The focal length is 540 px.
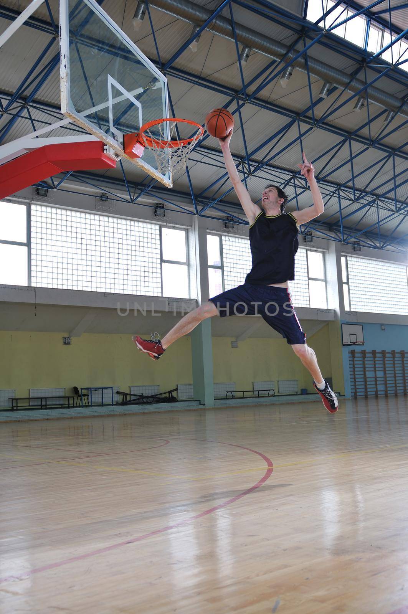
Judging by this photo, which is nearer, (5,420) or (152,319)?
(5,420)

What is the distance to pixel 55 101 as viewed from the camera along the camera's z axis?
598 inches

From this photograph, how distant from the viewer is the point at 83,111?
7.04 metres

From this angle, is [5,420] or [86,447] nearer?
[86,447]

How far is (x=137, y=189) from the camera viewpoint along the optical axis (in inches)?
787

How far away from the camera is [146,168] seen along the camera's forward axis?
8.21 meters

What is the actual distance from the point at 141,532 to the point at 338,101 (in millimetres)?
18033

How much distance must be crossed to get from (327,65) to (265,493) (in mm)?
15315

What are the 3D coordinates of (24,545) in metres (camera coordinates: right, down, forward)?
(-0.81, 1.08, 2.44)

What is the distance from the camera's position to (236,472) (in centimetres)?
447

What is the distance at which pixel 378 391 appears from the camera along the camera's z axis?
1054 inches

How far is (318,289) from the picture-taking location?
2592cm

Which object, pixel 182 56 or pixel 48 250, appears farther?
pixel 48 250

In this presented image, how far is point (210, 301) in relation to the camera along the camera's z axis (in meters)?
4.62

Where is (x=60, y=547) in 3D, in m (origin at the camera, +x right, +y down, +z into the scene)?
(-0.63, 1.06, 2.37)

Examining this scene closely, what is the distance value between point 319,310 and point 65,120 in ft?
62.6

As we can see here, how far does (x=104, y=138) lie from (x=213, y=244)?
15110 mm

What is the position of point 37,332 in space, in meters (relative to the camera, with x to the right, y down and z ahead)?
(-6.01, 0.93, 19.33)

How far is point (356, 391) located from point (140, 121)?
816 inches

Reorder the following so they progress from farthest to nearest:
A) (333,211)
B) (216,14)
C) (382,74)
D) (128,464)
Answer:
1. (333,211)
2. (382,74)
3. (216,14)
4. (128,464)

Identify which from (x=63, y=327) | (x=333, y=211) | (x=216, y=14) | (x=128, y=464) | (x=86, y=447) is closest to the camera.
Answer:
(x=128, y=464)

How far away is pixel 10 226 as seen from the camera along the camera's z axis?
17.1 metres

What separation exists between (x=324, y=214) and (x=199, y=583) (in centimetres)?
2469
